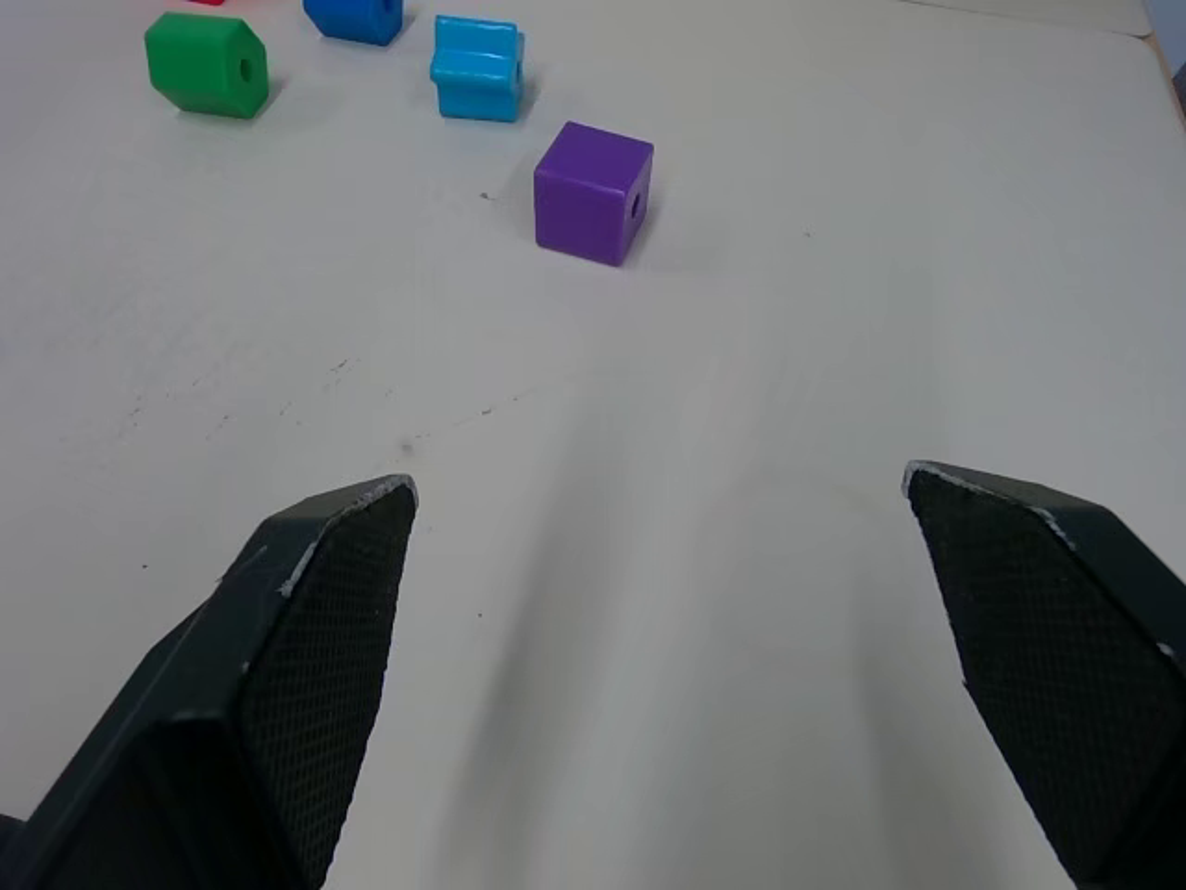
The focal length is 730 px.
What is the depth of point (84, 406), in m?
0.19
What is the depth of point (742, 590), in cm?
17.3
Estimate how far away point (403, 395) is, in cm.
19.9
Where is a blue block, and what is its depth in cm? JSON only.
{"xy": [475, 69], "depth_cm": 25.9}
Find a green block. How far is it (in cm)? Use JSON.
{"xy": [208, 60], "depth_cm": 25.1}
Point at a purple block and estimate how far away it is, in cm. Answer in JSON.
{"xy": [595, 171], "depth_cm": 21.6}
